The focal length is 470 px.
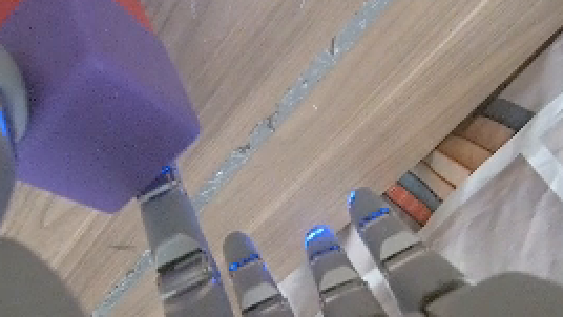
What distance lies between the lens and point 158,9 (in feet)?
0.697

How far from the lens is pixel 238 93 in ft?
0.914

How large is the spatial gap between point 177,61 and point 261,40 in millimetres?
47

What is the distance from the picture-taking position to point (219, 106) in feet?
0.914

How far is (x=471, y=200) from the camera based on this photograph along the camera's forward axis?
0.469 metres

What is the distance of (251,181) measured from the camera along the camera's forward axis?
36.1cm

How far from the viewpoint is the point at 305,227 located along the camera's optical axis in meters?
0.495

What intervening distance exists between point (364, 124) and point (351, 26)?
0.378ft

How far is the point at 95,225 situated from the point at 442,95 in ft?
0.993

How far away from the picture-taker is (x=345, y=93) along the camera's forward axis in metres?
0.339

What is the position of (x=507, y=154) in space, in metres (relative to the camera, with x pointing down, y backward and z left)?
(-0.001, -0.453, -0.214)

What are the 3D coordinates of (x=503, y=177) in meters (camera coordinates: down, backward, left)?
(0.019, -0.452, -0.211)

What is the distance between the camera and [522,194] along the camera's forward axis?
0.439 meters

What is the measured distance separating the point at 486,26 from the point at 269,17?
20.2 centimetres

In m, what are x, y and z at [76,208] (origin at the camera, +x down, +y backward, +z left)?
(0.028, -0.276, 0.121)

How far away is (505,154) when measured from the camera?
454 millimetres
